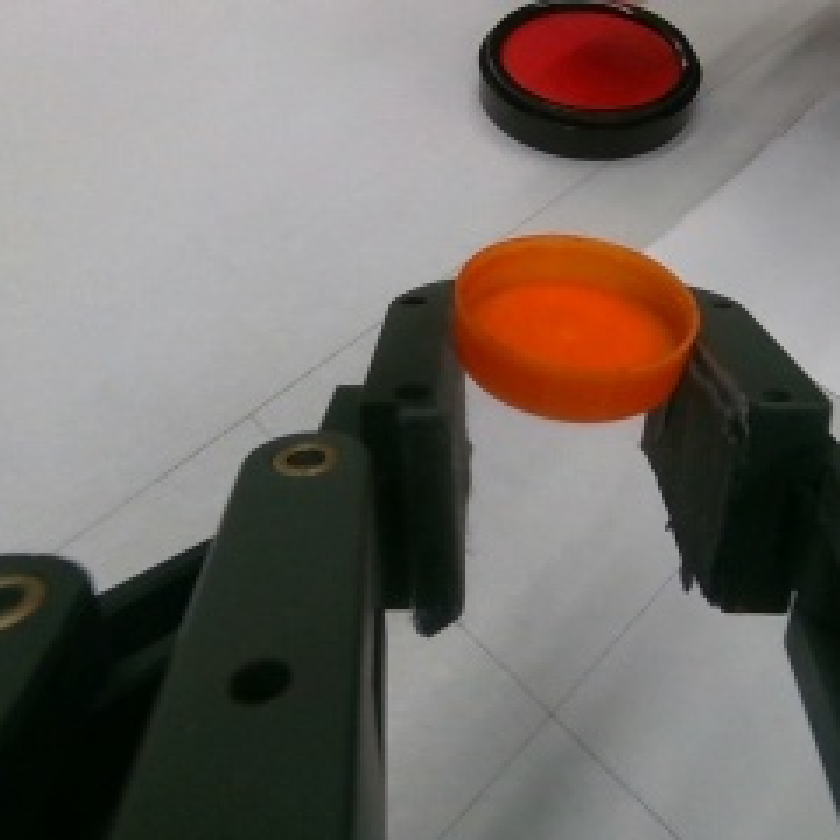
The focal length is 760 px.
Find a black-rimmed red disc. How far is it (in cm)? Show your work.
Location: (593, 75)
Endpoints: (484, 78), (698, 78)
Apparent size = 698 - 484 = 214 px
Physical size ~ 6.5 cm
Depth = focal length * physical size / apparent size = 760 * 6.5 / 214 = 23.1 cm
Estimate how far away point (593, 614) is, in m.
0.147
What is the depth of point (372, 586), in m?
0.069
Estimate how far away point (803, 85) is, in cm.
25.1
